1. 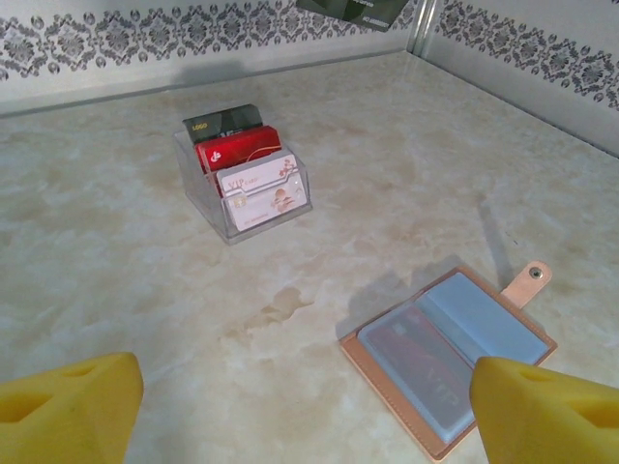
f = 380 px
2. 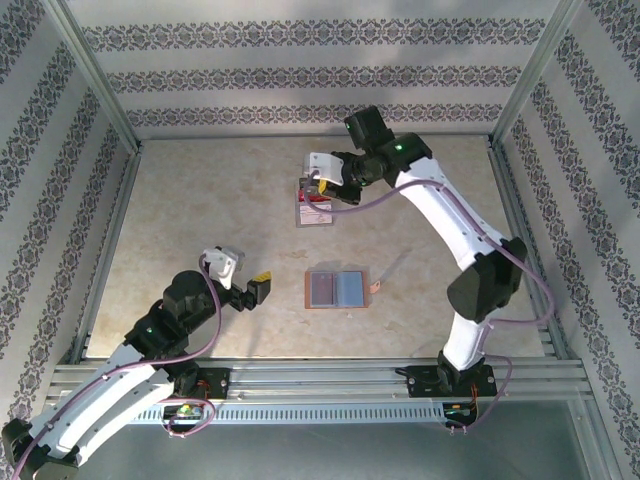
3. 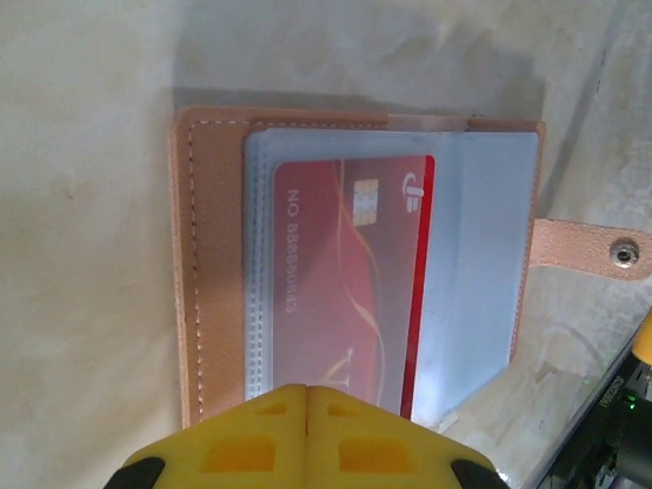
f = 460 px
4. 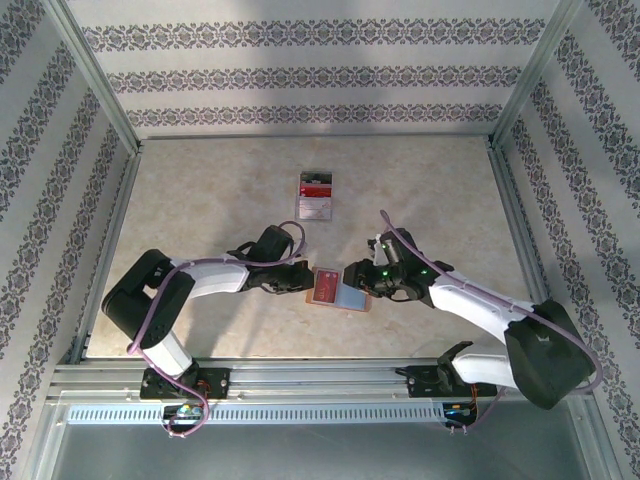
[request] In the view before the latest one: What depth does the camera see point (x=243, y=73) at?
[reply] 0.09 m.
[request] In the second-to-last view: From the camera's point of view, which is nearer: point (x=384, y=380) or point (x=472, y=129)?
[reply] Point (x=384, y=380).
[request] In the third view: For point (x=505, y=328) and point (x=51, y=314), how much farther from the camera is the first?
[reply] 0.11 m.
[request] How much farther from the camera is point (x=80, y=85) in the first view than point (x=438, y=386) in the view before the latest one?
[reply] 0.38 m.
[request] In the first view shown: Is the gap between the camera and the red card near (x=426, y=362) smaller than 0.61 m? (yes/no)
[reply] Yes.
